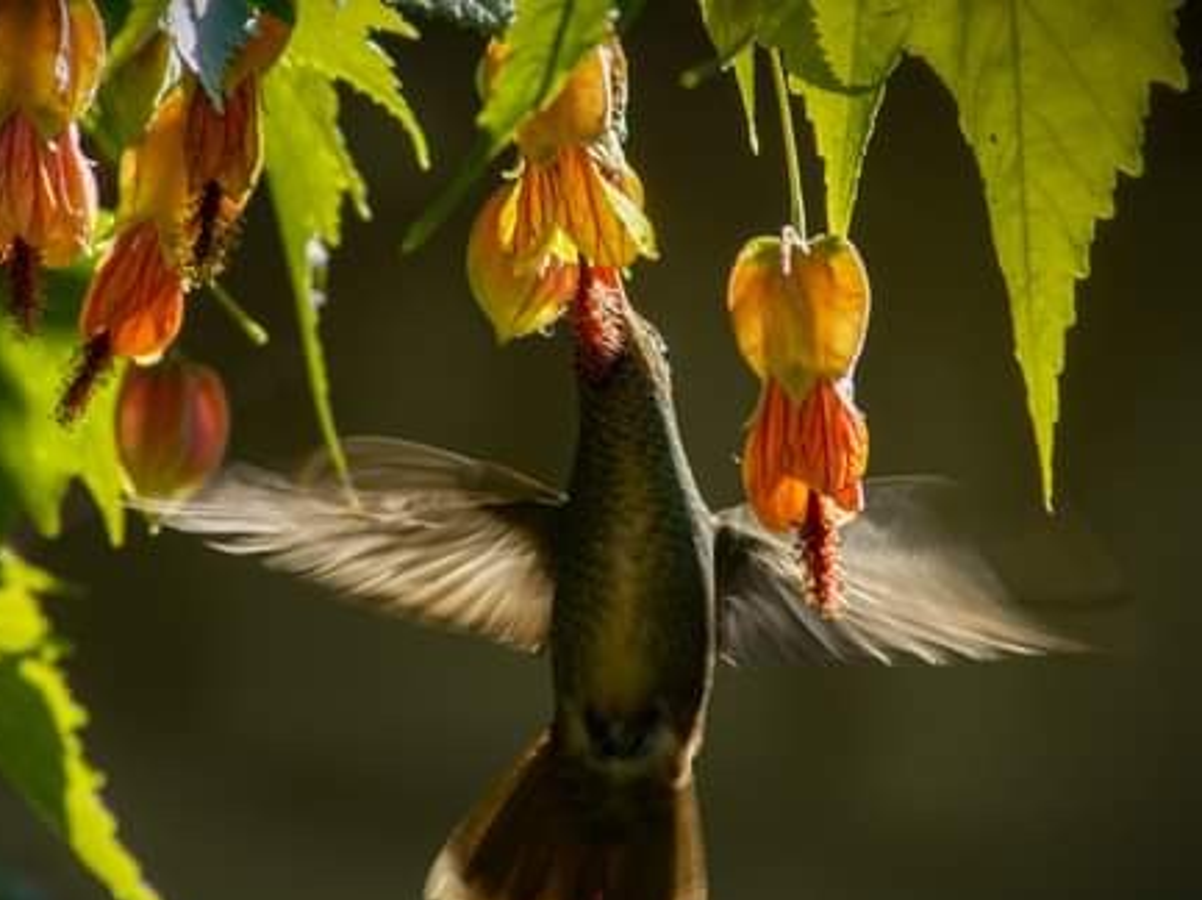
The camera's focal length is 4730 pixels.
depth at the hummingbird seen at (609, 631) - 0.652 meters
